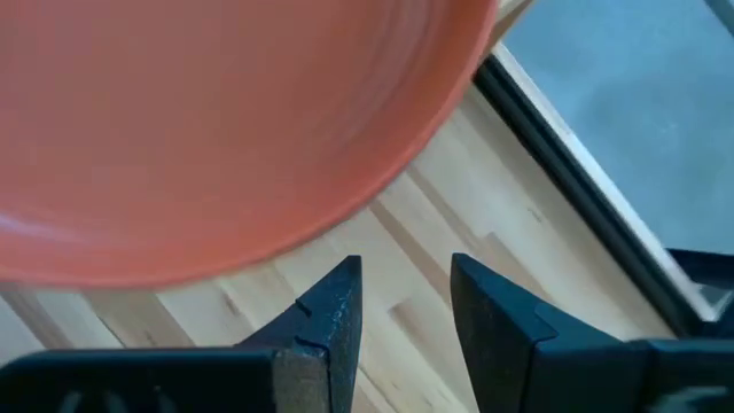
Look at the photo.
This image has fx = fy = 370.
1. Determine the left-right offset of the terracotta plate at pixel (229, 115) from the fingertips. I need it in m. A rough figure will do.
Left: 0.06 metres.
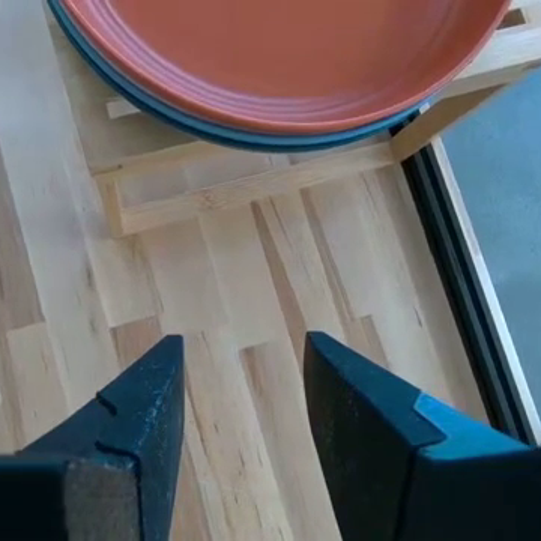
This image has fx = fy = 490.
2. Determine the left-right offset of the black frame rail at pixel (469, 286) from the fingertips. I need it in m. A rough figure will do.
Right: 0.21 metres.
